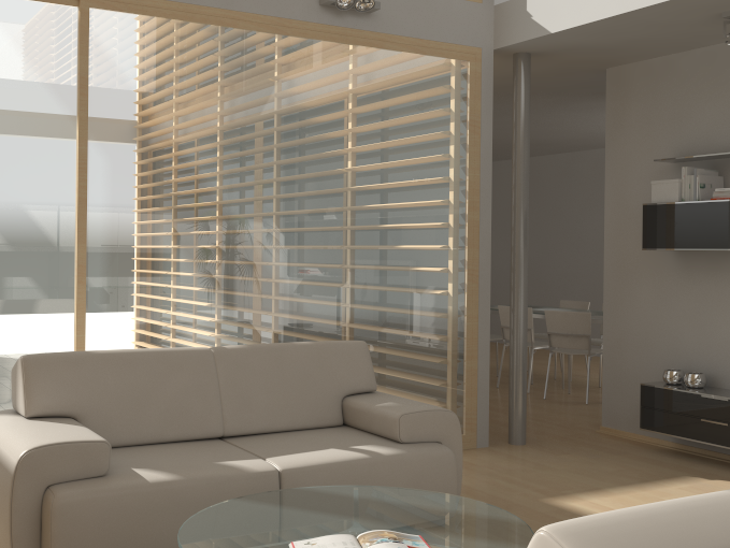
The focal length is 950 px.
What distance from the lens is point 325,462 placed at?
410 centimetres

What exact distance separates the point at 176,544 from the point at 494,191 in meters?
11.1

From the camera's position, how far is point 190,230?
5.38m

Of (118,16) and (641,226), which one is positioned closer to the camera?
(118,16)

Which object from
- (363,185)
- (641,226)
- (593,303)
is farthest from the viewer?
(593,303)

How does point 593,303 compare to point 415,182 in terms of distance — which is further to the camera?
point 593,303

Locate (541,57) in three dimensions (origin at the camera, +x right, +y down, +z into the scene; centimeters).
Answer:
(124, -152, 668)

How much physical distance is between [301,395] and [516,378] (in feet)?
7.47

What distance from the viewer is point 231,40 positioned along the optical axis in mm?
5472

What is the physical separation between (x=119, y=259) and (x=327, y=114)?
155 cm

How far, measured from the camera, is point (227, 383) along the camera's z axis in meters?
4.57

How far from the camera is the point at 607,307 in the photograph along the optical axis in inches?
278

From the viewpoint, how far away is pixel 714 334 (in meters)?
6.24

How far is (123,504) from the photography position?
3622 millimetres

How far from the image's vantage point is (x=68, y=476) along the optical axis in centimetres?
365

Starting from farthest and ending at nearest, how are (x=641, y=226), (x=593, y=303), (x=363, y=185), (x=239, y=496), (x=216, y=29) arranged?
1. (x=593, y=303)
2. (x=641, y=226)
3. (x=363, y=185)
4. (x=216, y=29)
5. (x=239, y=496)

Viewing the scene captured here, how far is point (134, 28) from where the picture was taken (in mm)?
5179

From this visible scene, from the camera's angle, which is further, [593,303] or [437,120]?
[593,303]

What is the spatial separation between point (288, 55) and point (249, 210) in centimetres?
96

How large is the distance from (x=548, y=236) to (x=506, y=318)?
4.19 m

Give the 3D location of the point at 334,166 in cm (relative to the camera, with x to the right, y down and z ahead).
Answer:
(-18, -66, 584)

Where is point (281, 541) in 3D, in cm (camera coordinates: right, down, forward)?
(-27, 87, 311)

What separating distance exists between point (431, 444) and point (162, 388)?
127 centimetres
